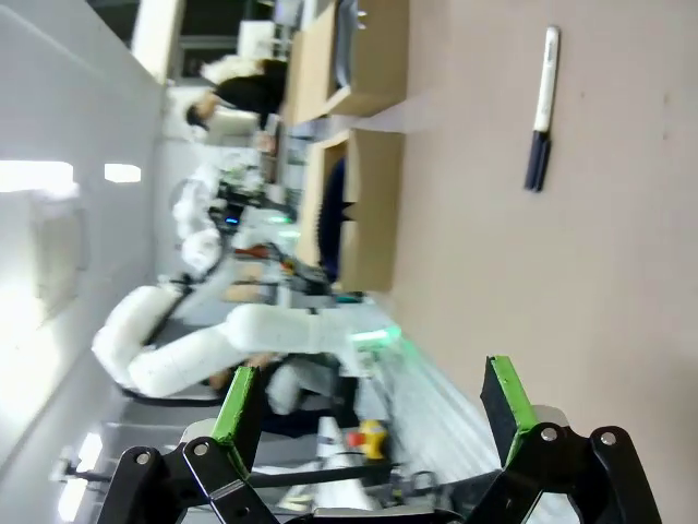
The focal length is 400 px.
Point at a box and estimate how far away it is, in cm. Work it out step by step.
Pixel: (374, 152)
Endpoints: (342, 289), (357, 130)
Apparent span = √((357 − 342)² + (289 − 130)²) = 160 px
Real span ≈ 23.3 cm
Depth = focal length × real span ÷ apparent span = 400 × 23.3 ÷ 160 = 58.2 cm
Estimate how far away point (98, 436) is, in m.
2.973
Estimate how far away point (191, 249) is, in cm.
107.5
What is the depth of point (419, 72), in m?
0.508
